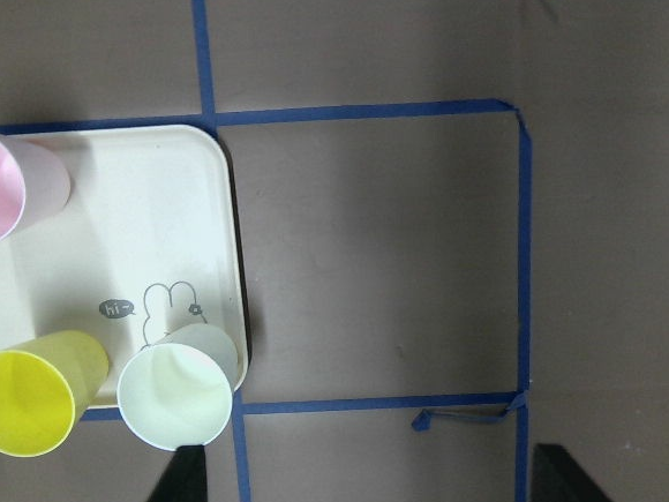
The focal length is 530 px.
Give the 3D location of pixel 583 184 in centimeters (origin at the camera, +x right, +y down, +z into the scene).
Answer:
(19.2, -5.2, 41.6)

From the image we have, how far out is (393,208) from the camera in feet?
1.373

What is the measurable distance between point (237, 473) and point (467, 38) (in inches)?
15.58

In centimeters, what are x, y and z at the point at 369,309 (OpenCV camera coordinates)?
(2.8, 4.8, 43.2)

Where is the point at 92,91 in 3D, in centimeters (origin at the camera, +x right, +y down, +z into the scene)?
(-18.1, -11.9, 40.3)

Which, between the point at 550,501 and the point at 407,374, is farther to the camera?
the point at 407,374

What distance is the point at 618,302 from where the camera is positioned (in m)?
0.432

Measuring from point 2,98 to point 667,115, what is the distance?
50.3 cm

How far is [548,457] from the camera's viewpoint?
0.135m

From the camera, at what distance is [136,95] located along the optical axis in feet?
1.324

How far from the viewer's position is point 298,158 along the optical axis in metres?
0.412

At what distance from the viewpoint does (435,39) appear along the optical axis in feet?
1.307

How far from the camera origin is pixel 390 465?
0.454 metres

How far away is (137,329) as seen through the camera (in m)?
0.433

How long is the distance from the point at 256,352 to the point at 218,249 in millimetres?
90

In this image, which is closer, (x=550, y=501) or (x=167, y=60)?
(x=550, y=501)

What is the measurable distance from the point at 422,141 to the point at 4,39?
0.320 m

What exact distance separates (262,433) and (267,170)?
21.9 cm

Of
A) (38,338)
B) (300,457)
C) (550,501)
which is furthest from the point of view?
(300,457)

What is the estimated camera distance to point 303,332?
1.427 ft

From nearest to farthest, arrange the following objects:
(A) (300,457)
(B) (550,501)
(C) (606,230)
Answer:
(B) (550,501) → (C) (606,230) → (A) (300,457)

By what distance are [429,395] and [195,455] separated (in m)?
0.337

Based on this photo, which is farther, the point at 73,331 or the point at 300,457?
the point at 300,457
